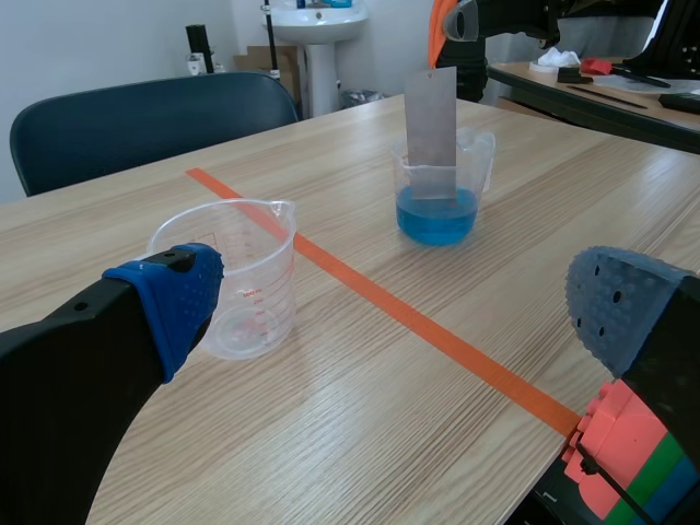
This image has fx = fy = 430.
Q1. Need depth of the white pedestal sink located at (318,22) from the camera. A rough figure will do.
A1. Close to 230 centimetres.

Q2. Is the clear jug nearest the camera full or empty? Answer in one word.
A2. Empty

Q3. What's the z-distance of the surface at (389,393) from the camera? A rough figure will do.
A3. Depth: 28 centimetres.

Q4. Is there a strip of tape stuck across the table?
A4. Yes, there is.

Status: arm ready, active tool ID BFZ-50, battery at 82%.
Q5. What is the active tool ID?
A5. The active tool ID is BFZ-50.

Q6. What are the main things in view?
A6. Two clear jugs, a table, orange tape, a chair, a sink and gripper parts

